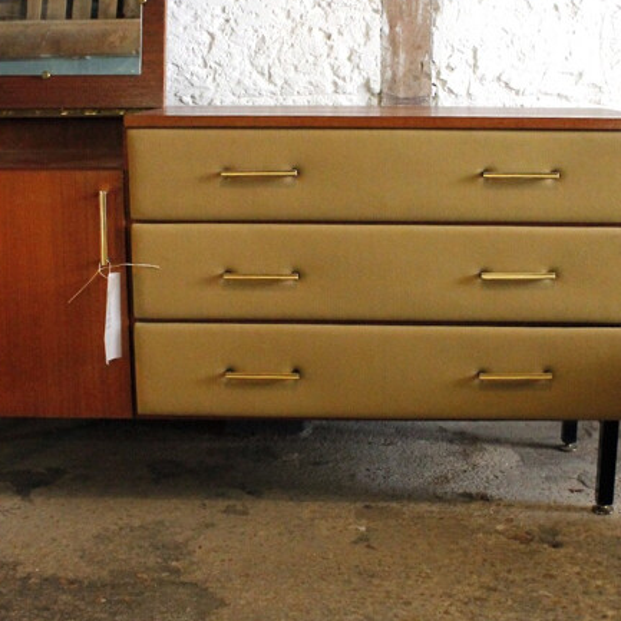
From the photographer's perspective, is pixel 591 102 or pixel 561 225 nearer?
pixel 561 225

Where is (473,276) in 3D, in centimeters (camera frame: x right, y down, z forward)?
(38, -8, 218)

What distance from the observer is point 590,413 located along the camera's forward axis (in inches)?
87.6

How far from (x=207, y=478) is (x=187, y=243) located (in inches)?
29.1

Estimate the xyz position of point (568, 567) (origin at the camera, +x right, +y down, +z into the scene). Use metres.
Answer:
(0.58, 0.58, 2.11)

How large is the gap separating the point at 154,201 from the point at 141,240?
0.32 ft

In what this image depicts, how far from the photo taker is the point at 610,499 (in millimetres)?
2345

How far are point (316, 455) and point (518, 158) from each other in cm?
109

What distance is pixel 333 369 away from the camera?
88.6 inches

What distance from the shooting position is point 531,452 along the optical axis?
2.73 metres

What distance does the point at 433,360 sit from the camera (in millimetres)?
2224

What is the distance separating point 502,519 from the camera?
7.67 ft

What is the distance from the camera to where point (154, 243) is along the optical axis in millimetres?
2217

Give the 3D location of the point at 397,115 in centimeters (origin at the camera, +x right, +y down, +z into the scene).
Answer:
(20, -45, 216)

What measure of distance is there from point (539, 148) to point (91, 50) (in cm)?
130

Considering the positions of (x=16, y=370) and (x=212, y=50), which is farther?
(x=212, y=50)

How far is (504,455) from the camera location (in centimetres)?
271

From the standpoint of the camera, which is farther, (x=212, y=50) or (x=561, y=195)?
(x=212, y=50)

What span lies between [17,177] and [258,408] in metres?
0.78

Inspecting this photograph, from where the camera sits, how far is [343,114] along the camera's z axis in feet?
7.27

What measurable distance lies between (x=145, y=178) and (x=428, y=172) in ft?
2.14
